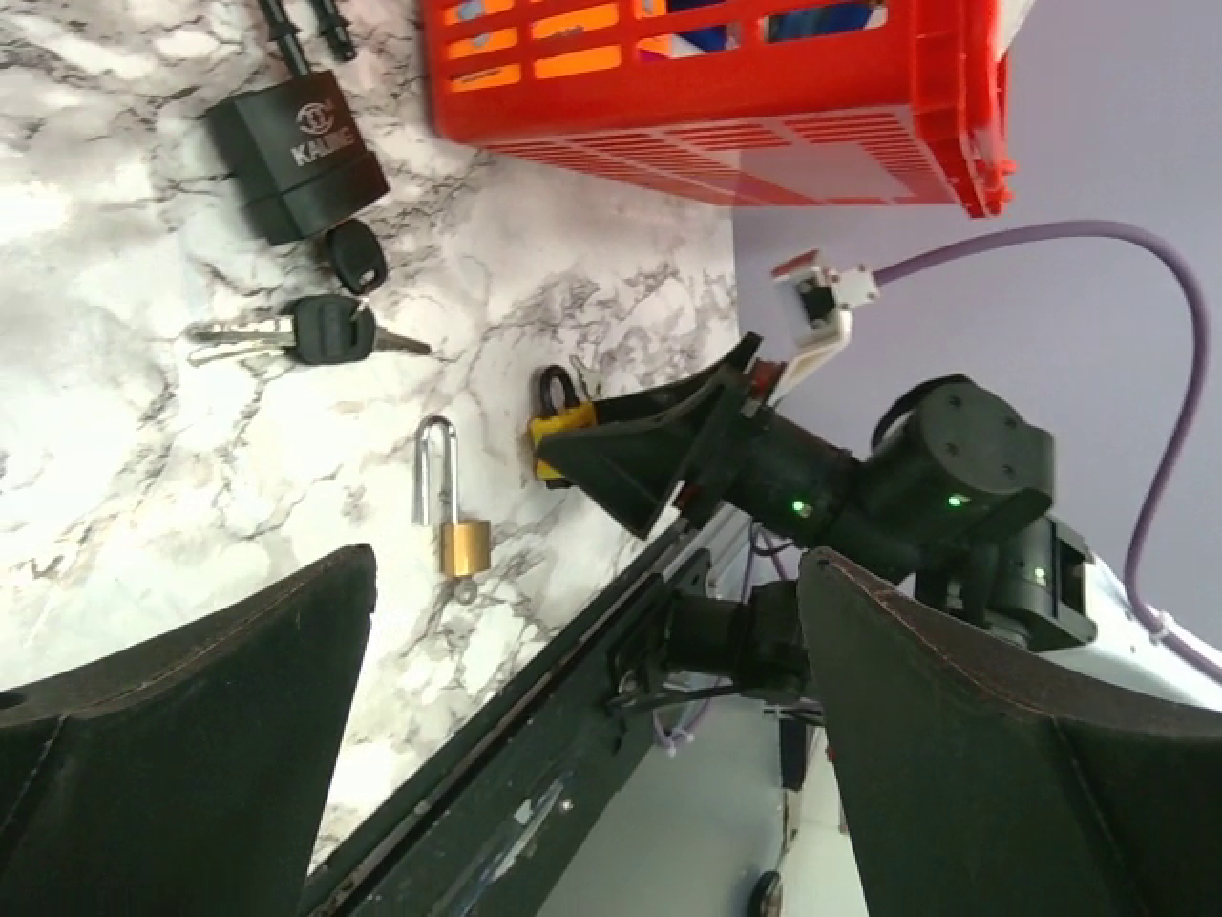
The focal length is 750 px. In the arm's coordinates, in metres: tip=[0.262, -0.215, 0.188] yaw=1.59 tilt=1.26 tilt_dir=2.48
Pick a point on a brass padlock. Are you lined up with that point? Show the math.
Brass padlock: pixel (464, 535)
Going straight down, the gripper lands at: (89, 520)
Error right in the picture: about 0.171 m
Error up in the picture: about -0.024 m
Picture right, in the arm's axes = (cos(yaw), sin(yaw)) = (cos(1.59), sin(1.59)) = (-0.019, 1.000)
Picture up, in the arm's axes = (-sin(yaw), cos(yaw)) = (-1.000, -0.019)
Move = error right * picture right + error up * picture up = 0.171 * (-0.019, 1.000) + (-0.024) * (-1.000, -0.019) = (0.021, 0.171) m
Target = tip + move = (0.262, -0.215) + (0.021, 0.171) = (0.283, -0.044) m
Length of the move = sqrt(0.021^2 + 0.171^2) = 0.172 m
Lined up (within 0.02 m)? 0.172 >= 0.02, so no
